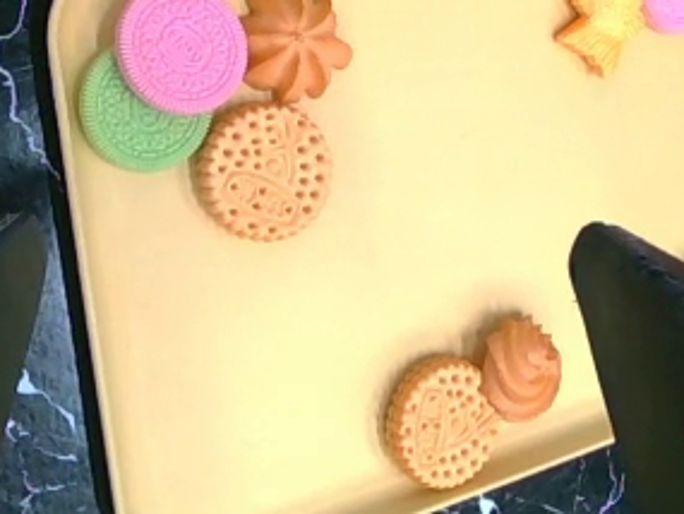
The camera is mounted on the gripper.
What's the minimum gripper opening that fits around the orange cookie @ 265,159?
47 millimetres.
